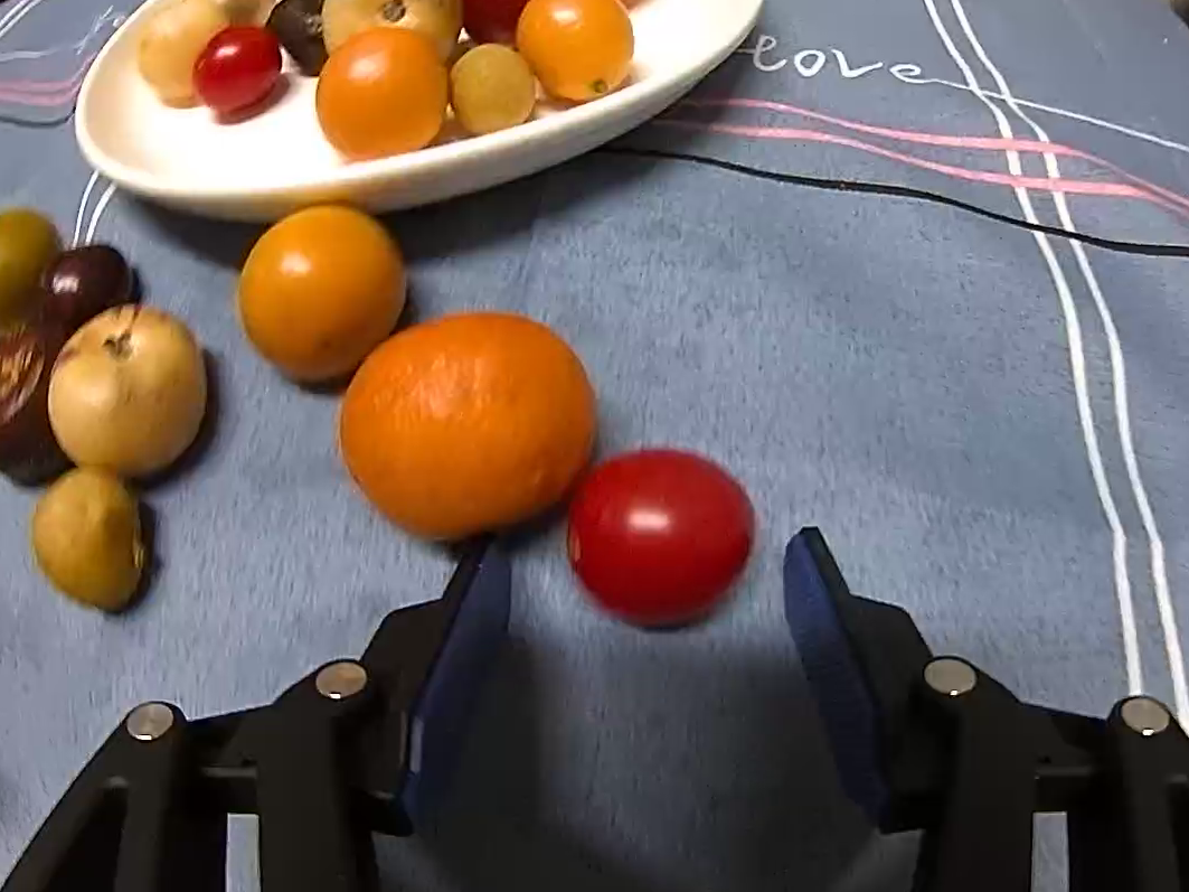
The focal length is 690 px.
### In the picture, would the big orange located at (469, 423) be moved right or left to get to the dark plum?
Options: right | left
left

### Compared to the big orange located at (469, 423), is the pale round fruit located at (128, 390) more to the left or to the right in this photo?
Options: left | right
left

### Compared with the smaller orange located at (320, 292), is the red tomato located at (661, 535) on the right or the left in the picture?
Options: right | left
right

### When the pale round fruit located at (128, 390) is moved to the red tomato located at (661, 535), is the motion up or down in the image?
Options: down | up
down

